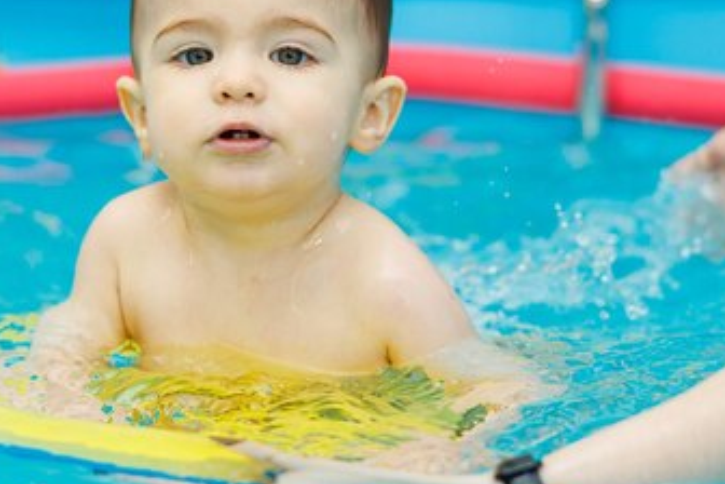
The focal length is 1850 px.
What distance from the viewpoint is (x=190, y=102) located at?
6.43 feet

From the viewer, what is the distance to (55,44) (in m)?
5.07

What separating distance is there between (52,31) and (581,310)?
282 centimetres

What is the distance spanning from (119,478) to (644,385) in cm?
69

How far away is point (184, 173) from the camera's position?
2.02 m

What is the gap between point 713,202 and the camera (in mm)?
2710

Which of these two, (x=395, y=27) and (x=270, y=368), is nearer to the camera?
(x=270, y=368)

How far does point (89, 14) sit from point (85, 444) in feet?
12.1

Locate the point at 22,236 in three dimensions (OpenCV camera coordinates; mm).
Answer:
(-560, -9, 3038)

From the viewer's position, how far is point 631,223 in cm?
309

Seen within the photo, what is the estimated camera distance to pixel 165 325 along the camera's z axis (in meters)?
2.19

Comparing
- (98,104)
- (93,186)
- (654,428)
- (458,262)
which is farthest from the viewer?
(98,104)

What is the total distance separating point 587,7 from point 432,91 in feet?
1.60

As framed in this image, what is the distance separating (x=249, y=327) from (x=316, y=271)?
0.10 m

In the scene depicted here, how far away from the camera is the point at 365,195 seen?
135 inches

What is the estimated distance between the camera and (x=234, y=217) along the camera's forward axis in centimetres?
215

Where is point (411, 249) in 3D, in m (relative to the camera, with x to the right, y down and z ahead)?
(0.06, 0.01, 2.15)

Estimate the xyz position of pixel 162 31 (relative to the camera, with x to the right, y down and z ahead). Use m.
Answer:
(-0.22, -0.23, 1.99)

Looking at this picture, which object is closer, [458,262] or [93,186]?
[458,262]

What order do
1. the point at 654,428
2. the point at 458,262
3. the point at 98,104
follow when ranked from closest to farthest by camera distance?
the point at 654,428, the point at 458,262, the point at 98,104

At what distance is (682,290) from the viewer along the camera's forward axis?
268 cm

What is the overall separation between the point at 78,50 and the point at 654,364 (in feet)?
10.6
